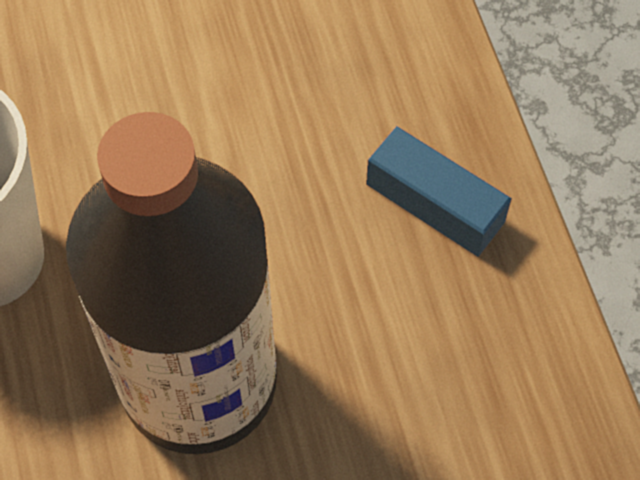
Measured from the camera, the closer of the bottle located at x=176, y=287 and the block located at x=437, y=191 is the bottle.
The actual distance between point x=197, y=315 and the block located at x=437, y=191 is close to 18.6 centimetres.
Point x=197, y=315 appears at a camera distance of 43.6 centimetres.
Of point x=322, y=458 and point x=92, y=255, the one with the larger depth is point x=322, y=458.
